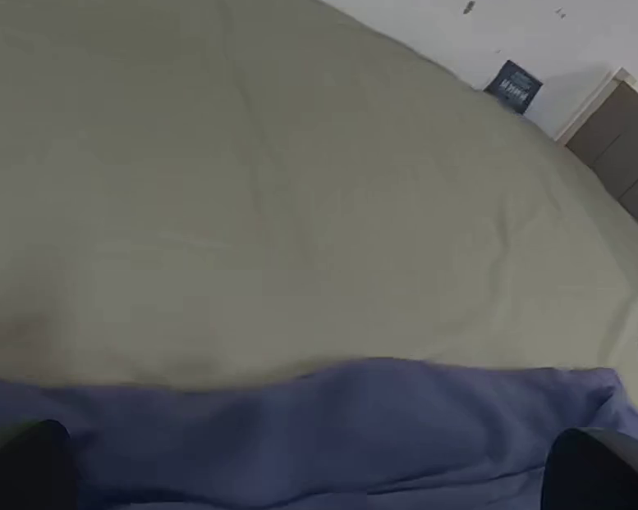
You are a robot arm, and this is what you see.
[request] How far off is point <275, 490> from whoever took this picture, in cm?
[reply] approx. 23.3 cm
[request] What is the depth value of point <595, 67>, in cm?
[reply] approx. 130.5 cm
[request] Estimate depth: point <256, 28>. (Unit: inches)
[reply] approx. 25.6 in
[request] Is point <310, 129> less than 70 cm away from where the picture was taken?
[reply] yes
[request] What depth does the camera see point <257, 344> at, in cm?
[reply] approx. 30.0 cm
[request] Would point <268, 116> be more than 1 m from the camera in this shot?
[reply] no
